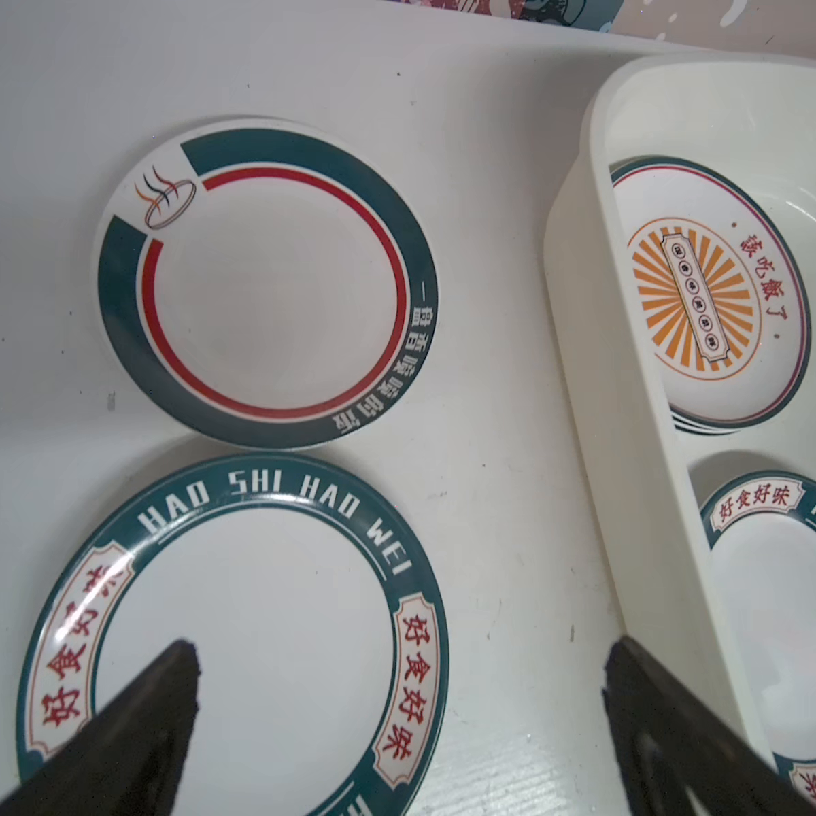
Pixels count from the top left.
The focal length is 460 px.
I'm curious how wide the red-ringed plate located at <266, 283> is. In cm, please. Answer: The red-ringed plate located at <266, 283>: about 18.1 cm.
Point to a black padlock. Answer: I can't spot any black padlock.
